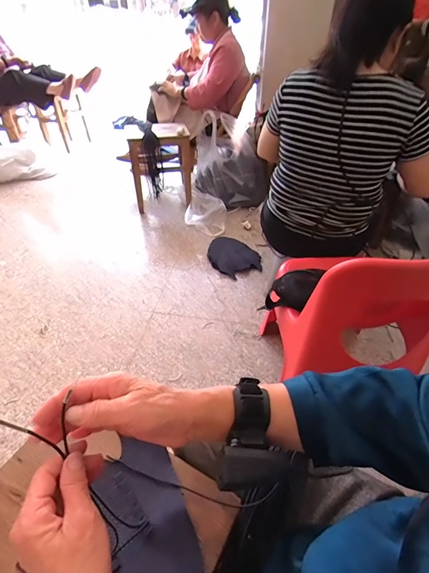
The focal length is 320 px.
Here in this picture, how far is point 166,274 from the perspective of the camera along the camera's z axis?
144.2 centimetres

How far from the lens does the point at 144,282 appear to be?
55.22 inches

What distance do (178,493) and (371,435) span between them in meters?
0.281

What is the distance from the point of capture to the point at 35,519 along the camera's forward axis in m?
0.253

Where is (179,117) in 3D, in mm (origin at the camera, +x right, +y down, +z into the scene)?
(-211, -1010, 1937)

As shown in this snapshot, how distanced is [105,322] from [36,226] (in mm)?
1152

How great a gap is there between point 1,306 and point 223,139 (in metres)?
1.431

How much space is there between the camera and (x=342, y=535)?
0.364 metres

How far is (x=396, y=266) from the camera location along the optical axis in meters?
0.559

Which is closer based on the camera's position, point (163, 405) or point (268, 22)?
point (163, 405)

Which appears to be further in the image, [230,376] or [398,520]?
[230,376]

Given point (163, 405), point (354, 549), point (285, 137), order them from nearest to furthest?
point (163, 405) → point (354, 549) → point (285, 137)

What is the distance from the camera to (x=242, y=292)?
1.347 meters

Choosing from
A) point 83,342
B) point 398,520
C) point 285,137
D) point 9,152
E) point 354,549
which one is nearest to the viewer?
point 354,549

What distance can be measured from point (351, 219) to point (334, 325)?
0.428 metres

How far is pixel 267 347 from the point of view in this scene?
1.139m

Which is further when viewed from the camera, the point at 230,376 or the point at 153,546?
the point at 230,376

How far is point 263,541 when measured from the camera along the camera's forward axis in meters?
0.416

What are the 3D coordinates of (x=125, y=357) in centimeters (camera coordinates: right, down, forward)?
(-30.8, 24.5, 111.3)

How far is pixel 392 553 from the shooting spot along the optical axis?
0.341 meters

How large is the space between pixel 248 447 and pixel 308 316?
0.448 meters

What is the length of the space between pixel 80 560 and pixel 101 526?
25mm

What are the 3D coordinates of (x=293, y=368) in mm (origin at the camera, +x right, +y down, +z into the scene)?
(195, 204, 801)
